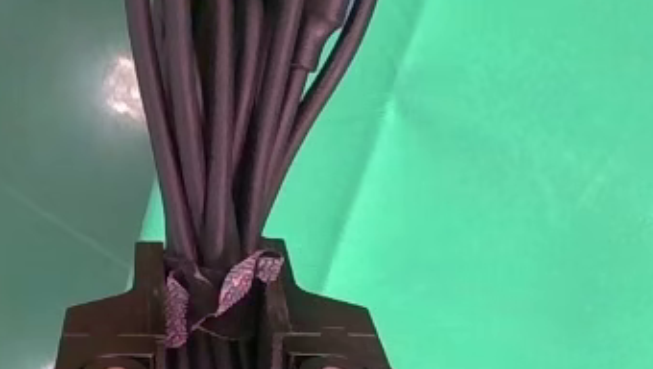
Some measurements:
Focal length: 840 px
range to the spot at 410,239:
40.2 centimetres
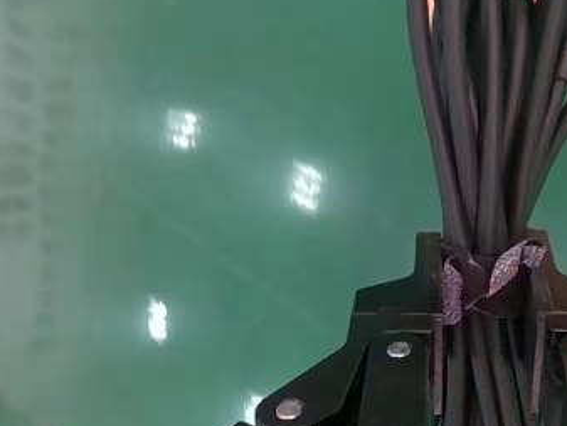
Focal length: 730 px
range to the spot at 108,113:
101.7 centimetres
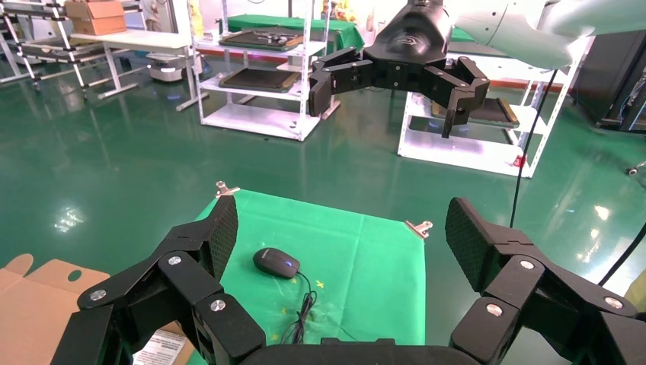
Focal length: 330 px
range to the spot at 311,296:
69.4 centimetres
